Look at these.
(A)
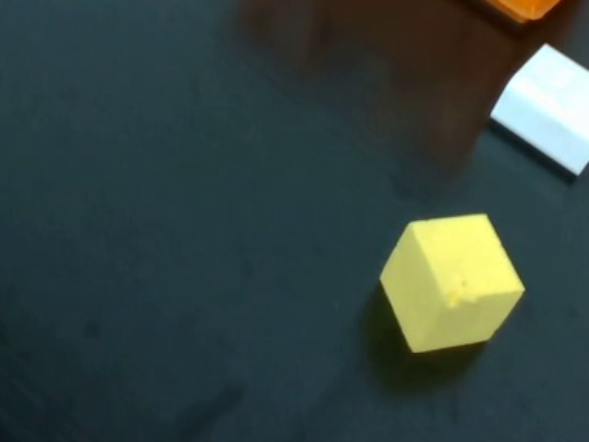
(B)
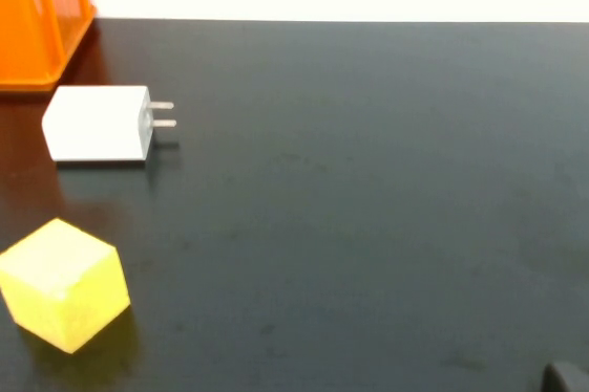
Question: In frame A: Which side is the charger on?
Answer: right

